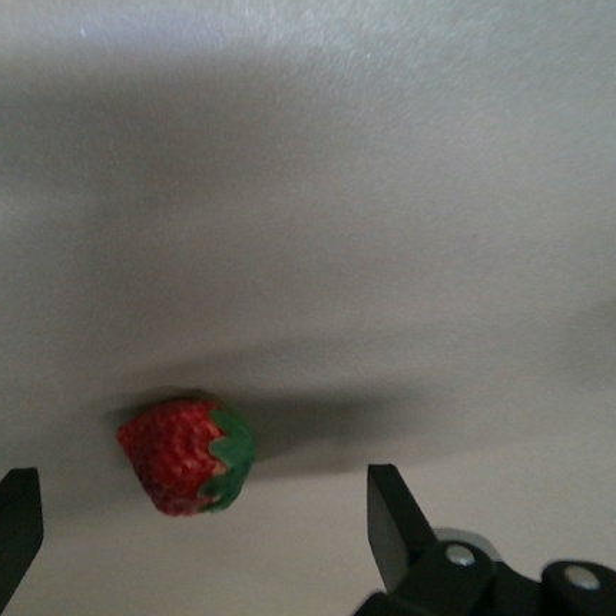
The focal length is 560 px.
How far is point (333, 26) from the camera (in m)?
0.131
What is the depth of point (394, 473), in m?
0.141
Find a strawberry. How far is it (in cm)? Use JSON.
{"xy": [188, 447], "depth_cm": 15.4}
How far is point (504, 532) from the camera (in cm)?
19.0
